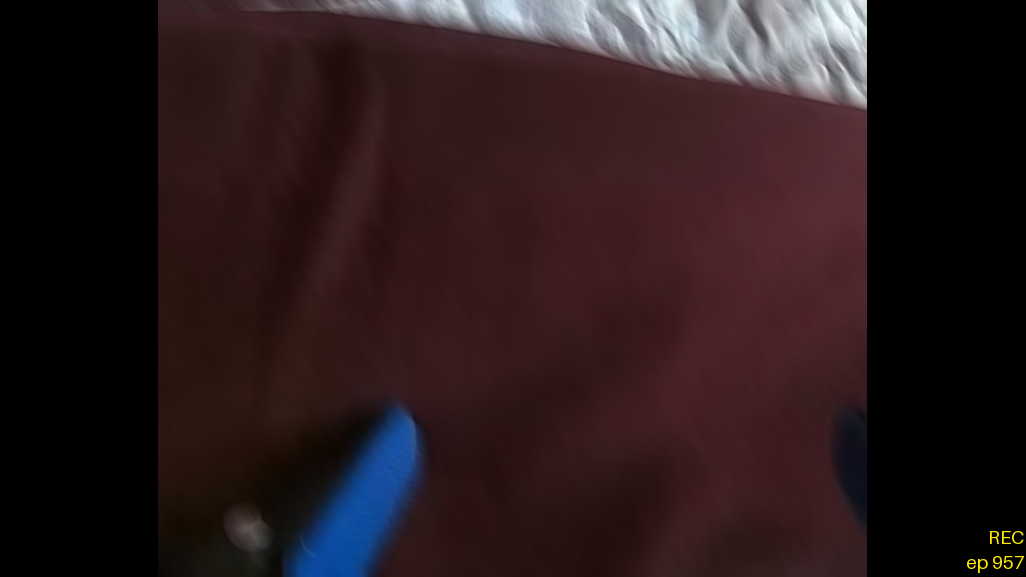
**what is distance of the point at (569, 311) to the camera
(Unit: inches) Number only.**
5.1

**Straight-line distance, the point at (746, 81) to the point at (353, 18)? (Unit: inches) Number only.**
4.6

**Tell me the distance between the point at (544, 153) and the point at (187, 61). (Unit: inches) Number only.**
4.0

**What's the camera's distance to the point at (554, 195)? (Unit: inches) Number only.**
5.2

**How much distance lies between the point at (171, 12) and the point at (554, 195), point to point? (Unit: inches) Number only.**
5.3

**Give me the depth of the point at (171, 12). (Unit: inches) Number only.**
5.4

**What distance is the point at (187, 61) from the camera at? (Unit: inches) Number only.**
5.0

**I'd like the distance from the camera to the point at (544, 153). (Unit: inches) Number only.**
5.3

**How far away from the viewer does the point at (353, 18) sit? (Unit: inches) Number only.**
5.5

